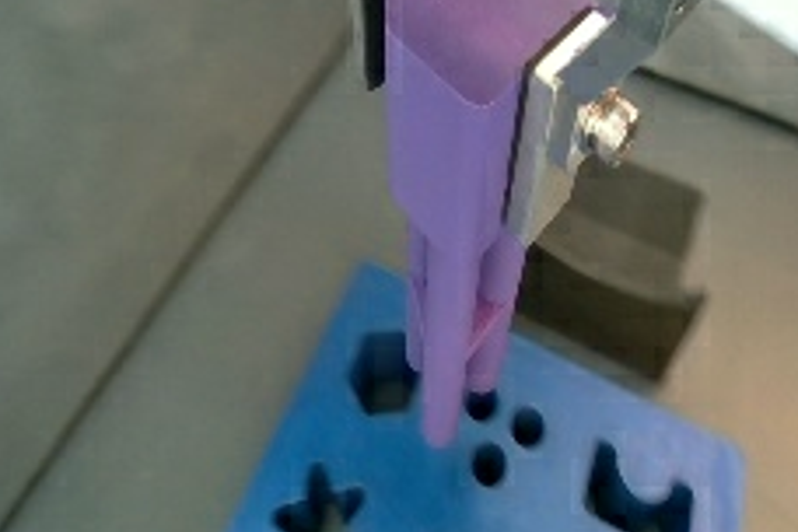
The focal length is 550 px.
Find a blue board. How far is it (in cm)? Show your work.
Position in the image: (589, 530)
Endpoints: (260, 474), (740, 474)
Size in pixels = 740 − 260 = 480 px
True size ≈ 24.3 cm
Distance = focal length × true size ÷ size in pixels = 550 × 24.3 ÷ 480 = 27.8 cm
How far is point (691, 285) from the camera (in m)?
0.387
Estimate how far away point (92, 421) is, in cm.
34.6
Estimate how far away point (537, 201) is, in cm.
15.2
